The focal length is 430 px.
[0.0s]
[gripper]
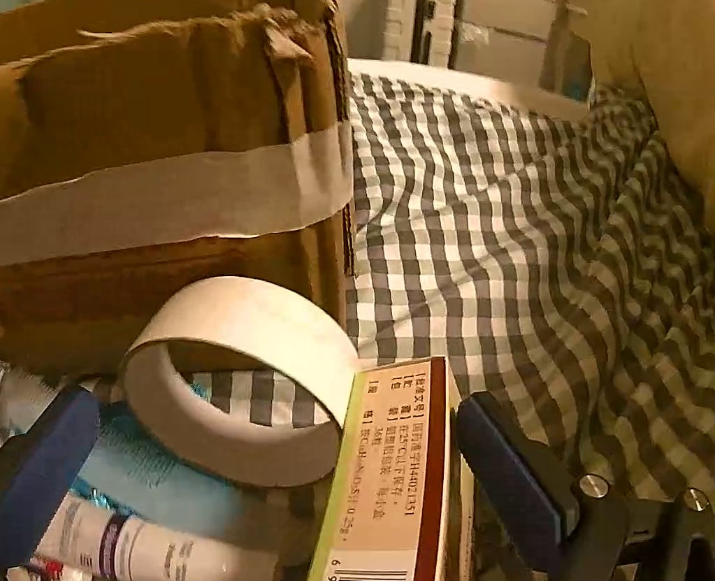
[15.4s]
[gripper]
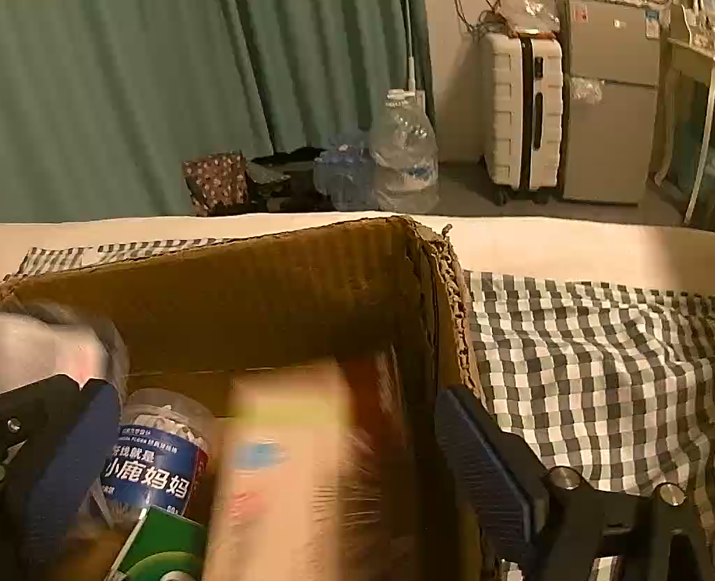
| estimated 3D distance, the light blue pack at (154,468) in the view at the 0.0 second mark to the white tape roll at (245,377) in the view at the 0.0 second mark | 5.8 centimetres |
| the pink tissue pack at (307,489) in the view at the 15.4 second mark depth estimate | 15.4 centimetres |
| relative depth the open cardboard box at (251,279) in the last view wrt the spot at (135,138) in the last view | -98.3 centimetres |
